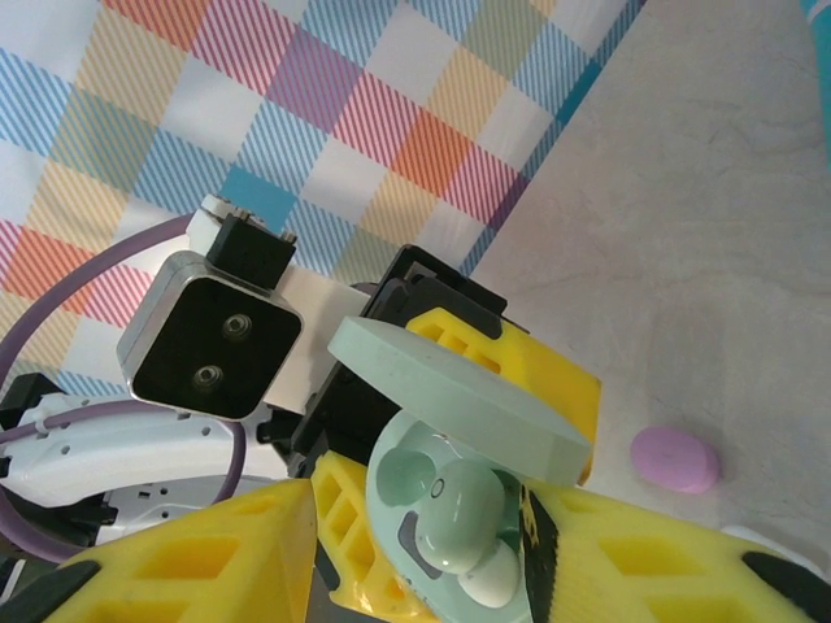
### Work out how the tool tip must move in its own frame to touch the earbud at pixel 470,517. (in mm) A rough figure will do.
Right by 10 mm; down by 4 mm; forward by 1 mm

